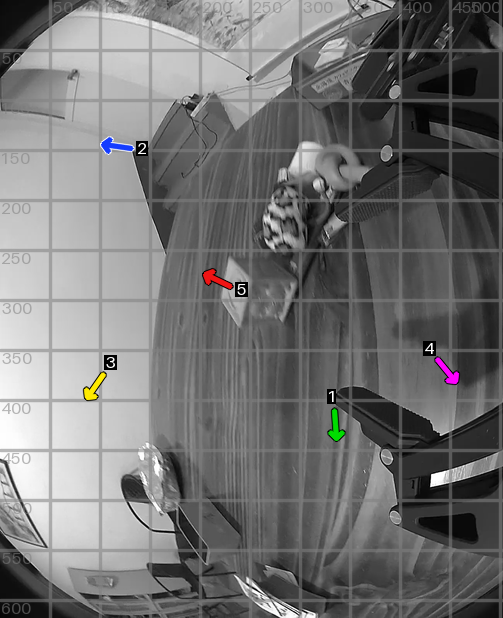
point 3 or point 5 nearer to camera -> point 5
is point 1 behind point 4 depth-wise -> Yes.
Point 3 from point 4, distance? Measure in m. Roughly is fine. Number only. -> 1.91
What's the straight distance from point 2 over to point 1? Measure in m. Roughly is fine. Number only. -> 2.37
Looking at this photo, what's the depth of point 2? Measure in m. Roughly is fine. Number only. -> 1.27
